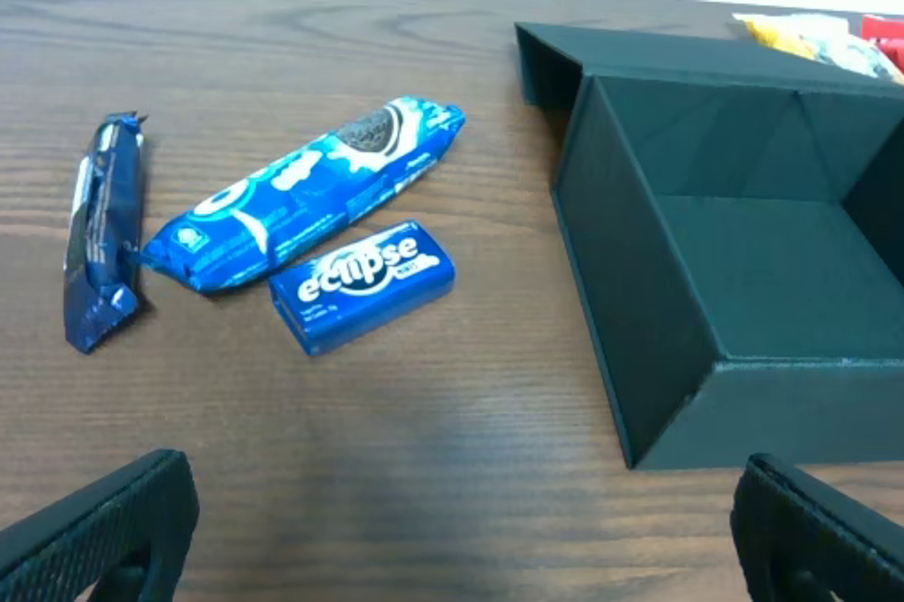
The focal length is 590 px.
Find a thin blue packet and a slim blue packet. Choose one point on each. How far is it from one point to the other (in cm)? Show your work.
Thin blue packet: at (307, 194), depth ≈ 27.9 cm
Slim blue packet: at (343, 292), depth ≈ 25.8 cm
Offset across the image ≈ 5.1 cm
Depth offset = 27.9 - 25.8 = 2.1 cm
Total distance = sqrt(offset across the image^2 + depth offset^2) = sqrt(5.1^2 + 2.1^2) = 5.5 cm
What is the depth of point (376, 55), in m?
0.45
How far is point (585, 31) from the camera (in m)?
0.42
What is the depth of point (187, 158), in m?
0.34
